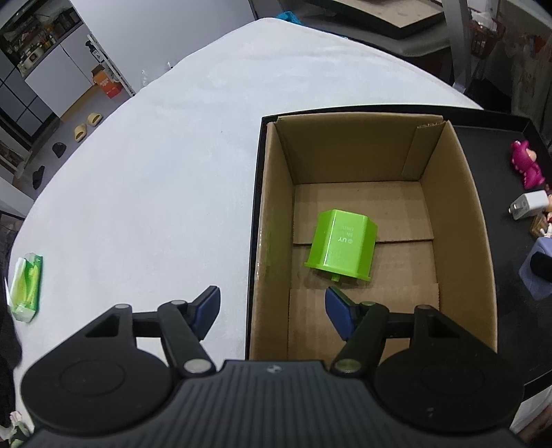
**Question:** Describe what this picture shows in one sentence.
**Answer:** A black two-fingered gripper is held over an open brown box with a green object inside, on a table that is partly white and partly black, with small items off to the right.

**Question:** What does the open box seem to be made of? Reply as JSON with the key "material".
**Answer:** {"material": "cardboard"}

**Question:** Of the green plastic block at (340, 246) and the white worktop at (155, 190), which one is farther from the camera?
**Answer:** the white worktop

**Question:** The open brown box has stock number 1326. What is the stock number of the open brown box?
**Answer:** The open brown box has stock number 1326.

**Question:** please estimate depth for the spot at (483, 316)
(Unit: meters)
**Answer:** 0.116m

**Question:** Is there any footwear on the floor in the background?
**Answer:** Yes, there is.

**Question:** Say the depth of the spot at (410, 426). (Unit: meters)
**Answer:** 0.036m

